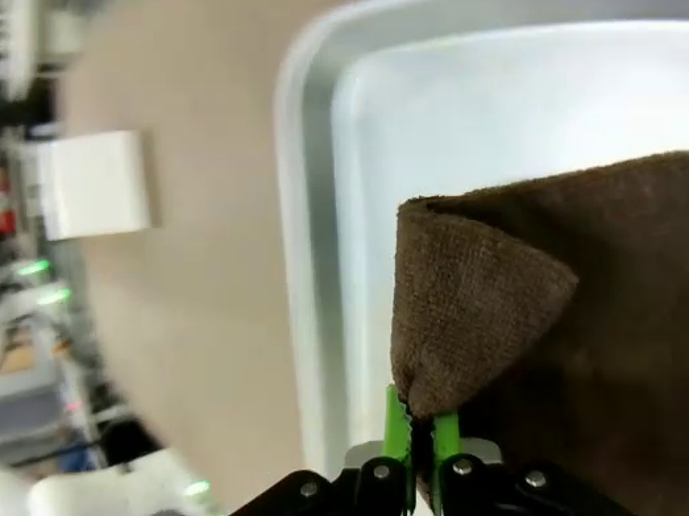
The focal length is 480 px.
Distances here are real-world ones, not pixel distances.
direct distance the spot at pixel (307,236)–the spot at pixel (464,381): 0.149 metres.
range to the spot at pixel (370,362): 0.264 metres.
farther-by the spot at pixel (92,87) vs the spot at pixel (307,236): 0.328 metres.
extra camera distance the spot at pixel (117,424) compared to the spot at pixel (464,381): 2.038 metres.
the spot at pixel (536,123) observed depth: 0.165 metres.
